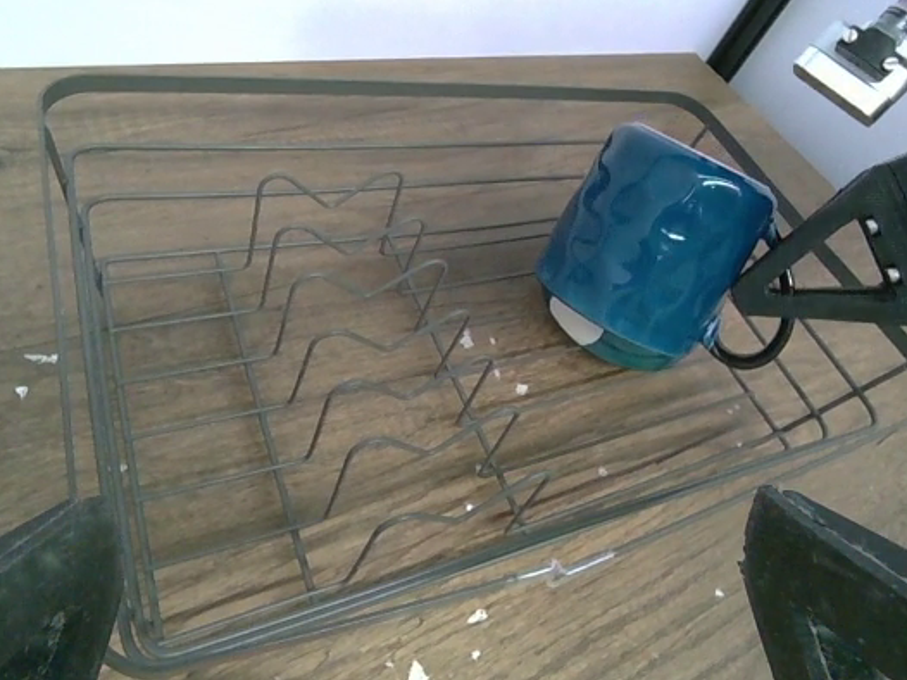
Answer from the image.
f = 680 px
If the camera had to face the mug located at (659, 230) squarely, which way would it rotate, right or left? right
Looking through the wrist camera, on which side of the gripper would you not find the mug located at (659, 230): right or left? left
